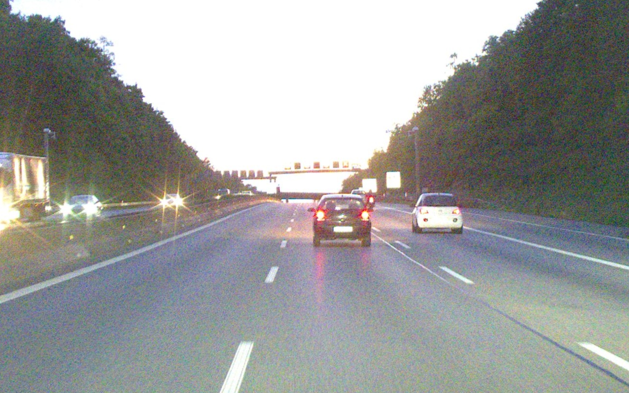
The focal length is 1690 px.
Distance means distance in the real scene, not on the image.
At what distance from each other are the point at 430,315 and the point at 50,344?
19.2 ft

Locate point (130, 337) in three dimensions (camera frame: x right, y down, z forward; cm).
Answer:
(-191, 145, 1750)

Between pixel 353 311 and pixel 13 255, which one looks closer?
pixel 353 311

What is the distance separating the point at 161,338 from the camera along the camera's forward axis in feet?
57.6

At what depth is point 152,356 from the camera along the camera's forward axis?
614 inches

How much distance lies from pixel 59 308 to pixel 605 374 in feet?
30.6

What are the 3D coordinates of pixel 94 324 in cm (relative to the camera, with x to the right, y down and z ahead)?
(-249, 144, 1904)

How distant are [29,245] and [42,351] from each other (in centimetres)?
1396

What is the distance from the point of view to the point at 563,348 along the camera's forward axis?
1679cm

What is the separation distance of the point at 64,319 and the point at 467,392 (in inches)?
318

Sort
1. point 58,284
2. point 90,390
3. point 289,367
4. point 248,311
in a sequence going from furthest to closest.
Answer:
point 58,284
point 248,311
point 289,367
point 90,390

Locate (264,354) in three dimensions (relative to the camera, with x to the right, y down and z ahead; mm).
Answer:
(-467, 1469, 15788)

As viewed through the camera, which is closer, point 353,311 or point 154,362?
point 154,362

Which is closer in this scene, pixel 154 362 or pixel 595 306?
pixel 154 362

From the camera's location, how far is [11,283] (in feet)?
87.8

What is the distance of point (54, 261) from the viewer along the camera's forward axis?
103ft

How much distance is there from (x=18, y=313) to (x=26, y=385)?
783cm

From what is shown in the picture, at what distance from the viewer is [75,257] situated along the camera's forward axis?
111ft

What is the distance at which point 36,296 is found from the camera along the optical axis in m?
24.1

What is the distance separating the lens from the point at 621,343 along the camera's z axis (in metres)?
17.5

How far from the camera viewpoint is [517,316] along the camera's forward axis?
20842 mm

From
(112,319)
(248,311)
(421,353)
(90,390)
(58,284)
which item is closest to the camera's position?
(90,390)

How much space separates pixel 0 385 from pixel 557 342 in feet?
21.7
